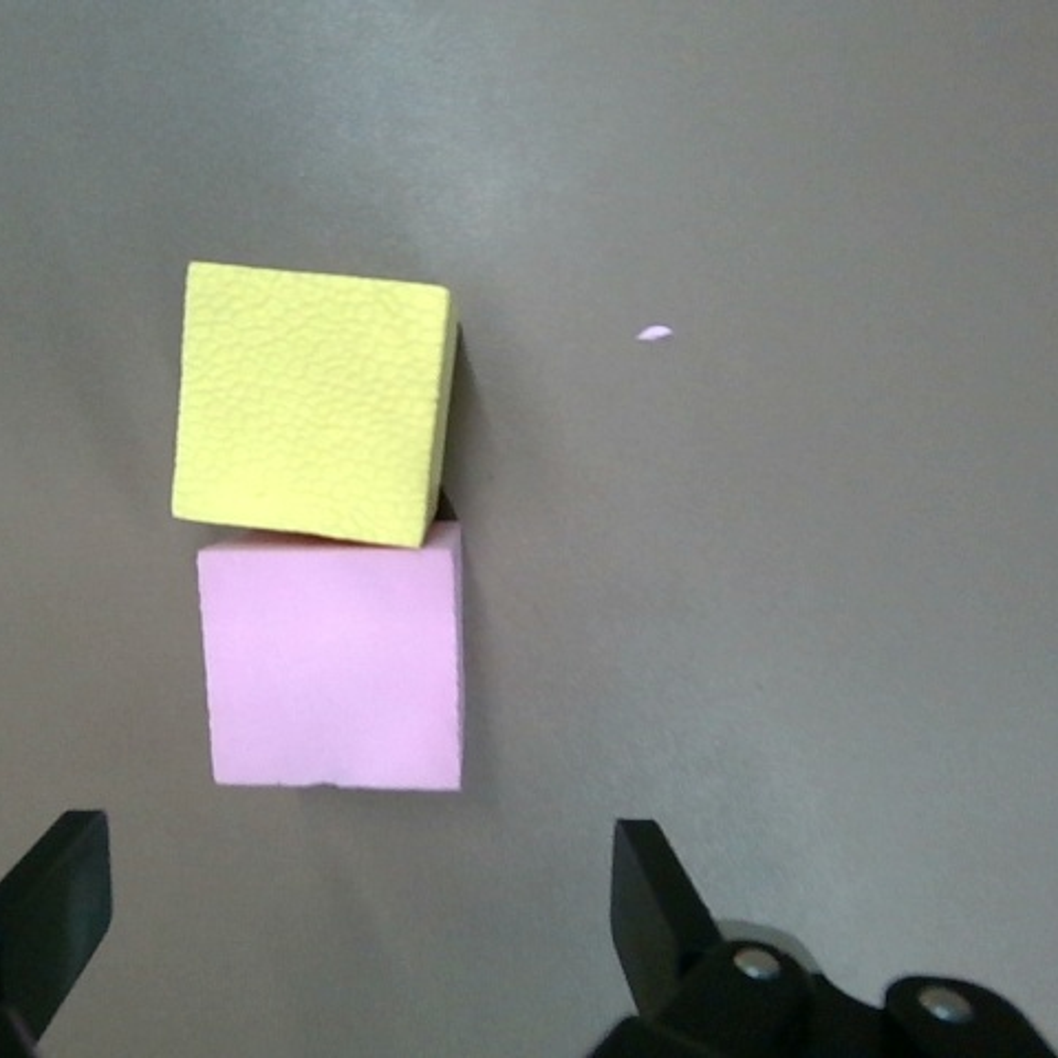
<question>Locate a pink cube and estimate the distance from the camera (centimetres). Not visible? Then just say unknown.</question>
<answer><336, 662>, 20.8 centimeters</answer>
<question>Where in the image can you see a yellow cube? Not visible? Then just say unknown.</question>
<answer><311, 404></answer>
